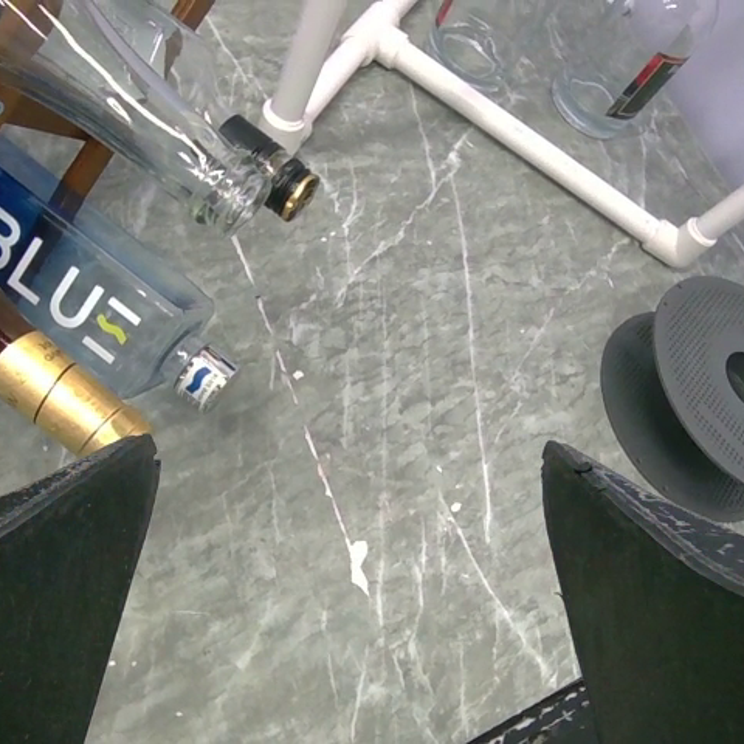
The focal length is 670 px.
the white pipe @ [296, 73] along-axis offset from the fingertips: 368 millimetres
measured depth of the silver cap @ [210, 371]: 347 millimetres
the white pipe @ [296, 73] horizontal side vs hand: left
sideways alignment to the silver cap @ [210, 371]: left by 81 millimetres
